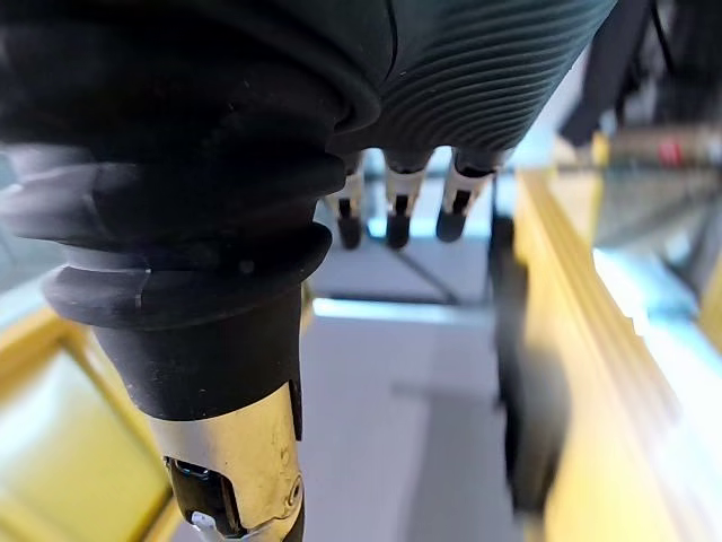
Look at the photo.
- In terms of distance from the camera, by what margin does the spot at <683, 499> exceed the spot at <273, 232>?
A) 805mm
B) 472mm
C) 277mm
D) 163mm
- D) 163mm
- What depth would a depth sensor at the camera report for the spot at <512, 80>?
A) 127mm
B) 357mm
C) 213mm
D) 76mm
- D) 76mm
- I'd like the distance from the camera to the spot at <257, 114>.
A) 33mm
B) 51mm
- B) 51mm
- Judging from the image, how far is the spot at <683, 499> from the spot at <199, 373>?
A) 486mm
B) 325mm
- B) 325mm
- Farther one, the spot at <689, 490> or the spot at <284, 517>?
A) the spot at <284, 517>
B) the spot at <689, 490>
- B) the spot at <689, 490>
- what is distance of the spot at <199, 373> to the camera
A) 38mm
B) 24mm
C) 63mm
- C) 63mm
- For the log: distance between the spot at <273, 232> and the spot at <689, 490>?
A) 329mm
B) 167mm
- A) 329mm
